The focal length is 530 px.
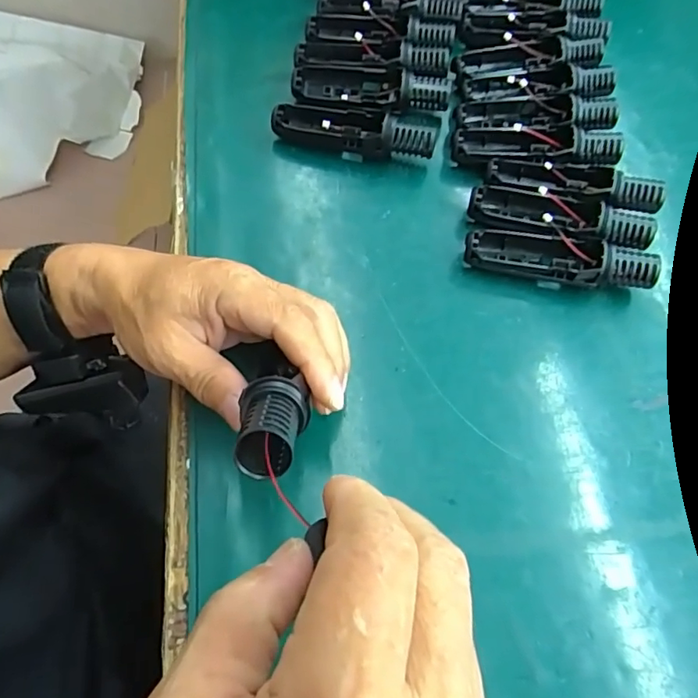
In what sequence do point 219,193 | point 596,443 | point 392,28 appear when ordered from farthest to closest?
point 392,28 → point 219,193 → point 596,443

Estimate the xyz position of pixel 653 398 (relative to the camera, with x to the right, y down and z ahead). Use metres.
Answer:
(0.189, 0.031, 0.330)

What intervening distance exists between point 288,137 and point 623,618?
0.381 m

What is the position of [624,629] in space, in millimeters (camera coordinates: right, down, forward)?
(143, 145, 275)

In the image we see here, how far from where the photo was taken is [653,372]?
1.106 feet

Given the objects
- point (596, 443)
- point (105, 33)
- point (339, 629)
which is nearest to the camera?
point (339, 629)

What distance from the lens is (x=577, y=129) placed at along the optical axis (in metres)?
0.388

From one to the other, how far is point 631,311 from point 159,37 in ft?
5.304

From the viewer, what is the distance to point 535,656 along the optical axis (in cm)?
26.9

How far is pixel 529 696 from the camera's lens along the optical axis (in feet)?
0.859

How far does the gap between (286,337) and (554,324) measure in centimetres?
19.6

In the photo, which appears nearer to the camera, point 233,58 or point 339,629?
point 339,629

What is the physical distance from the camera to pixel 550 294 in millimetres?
363

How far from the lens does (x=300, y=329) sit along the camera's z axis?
25.0cm

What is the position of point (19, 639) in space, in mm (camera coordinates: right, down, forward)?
(-169, 149, 272)

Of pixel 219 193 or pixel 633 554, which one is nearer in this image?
pixel 633 554

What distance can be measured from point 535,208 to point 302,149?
179mm

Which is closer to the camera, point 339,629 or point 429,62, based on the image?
point 339,629

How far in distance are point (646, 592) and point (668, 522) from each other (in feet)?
0.137

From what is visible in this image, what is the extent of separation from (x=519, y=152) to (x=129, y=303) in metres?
0.293

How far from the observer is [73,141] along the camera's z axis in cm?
135.1

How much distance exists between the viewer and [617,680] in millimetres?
265

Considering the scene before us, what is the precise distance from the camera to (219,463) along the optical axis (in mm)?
307
